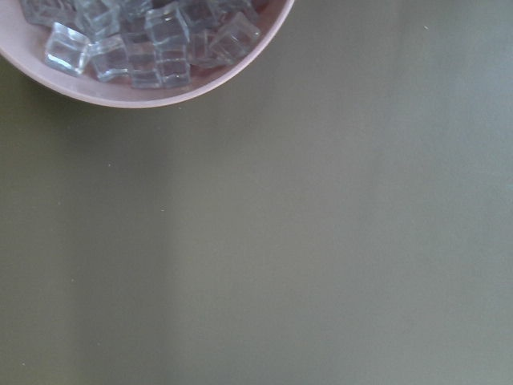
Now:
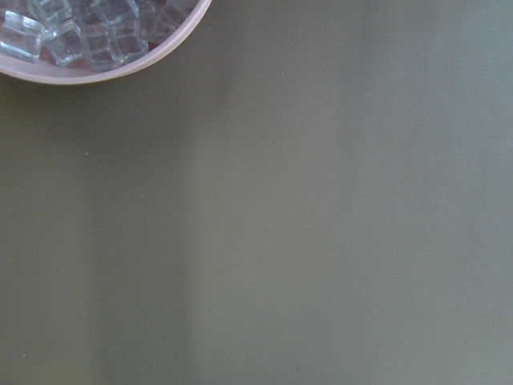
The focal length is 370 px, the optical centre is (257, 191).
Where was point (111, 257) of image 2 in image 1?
[126, 270]
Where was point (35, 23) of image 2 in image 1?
[80, 36]
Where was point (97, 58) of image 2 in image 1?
[140, 76]
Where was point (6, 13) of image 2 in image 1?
[56, 24]
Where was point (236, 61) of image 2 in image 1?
[269, 87]
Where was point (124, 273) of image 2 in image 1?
[137, 287]
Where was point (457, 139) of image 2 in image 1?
[469, 179]
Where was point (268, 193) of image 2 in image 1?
[288, 217]
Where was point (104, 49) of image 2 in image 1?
[151, 70]
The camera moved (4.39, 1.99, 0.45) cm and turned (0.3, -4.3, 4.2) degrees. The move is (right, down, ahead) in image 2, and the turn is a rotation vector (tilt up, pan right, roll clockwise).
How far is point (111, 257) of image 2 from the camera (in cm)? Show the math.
In image 1: (126, 270)
Lens distortion: small
With the camera's turn undone = (126, 270) rotated by (-0.3, 4.3, -4.2) degrees = (162, 278)
Parallax in x = 162 - 111 = 51 px
Pixels from centre = 162 - 257 = -95 px
Depth = (focal length * move right - pixels from centre * move ahead) / parallax = (370 * 4.39 - (-95) * 0.45) / 51 = (1624.3 - (-42.75)) / 51 = 1667.05 / 51 = 32.7 cm
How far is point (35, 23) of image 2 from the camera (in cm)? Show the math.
In image 1: (80, 36)
Lens distortion: small
With the camera's turn undone = (80, 36) rotated by (-0.3, 4.3, -4.2) degrees = (103, 55)
Parallax in x = 103 - 35 = 68 px
Pixels from centre = 103 - 257 = -154 px
Depth = (focal length * move right - pixels from centre * move ahead) / parallax = (370 * 4.39 - (-154) * 0.45) / 68 = (1624.3 - (-69.3)) / 68 = 1693.6 / 68 = 24.9 cm
